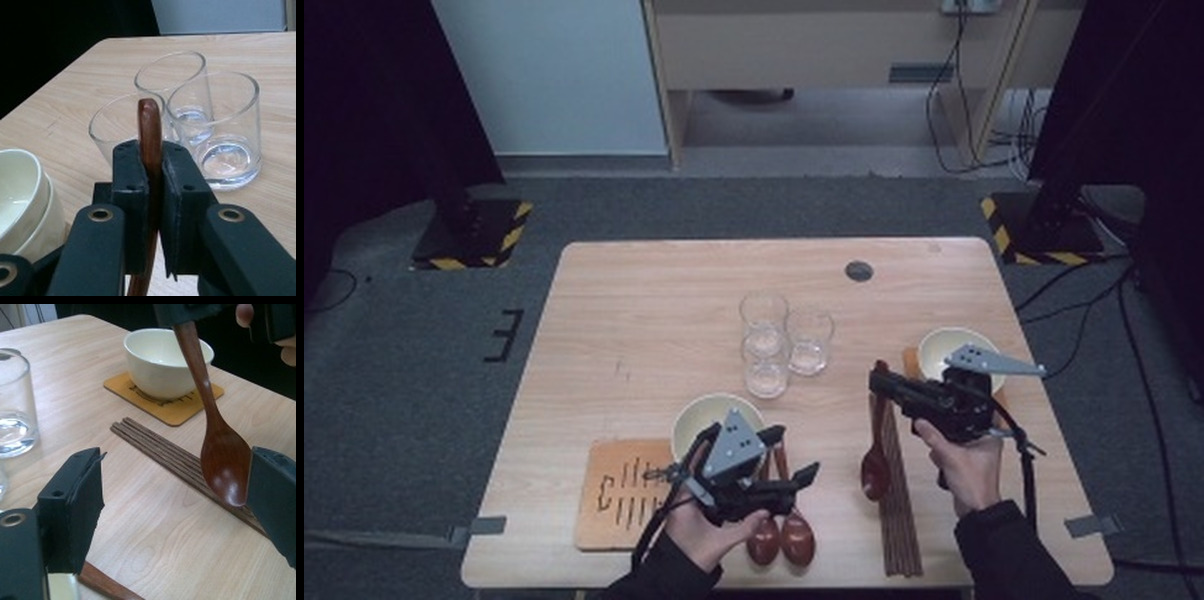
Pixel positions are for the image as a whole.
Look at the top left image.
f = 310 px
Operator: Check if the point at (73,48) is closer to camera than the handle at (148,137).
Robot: No.
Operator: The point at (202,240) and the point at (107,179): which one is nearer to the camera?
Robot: The point at (202,240).
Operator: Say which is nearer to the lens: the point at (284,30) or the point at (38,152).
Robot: The point at (38,152).
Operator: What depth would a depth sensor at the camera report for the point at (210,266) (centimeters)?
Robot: ~7.1 cm.
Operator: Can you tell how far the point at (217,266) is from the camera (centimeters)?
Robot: ~6.8 cm.
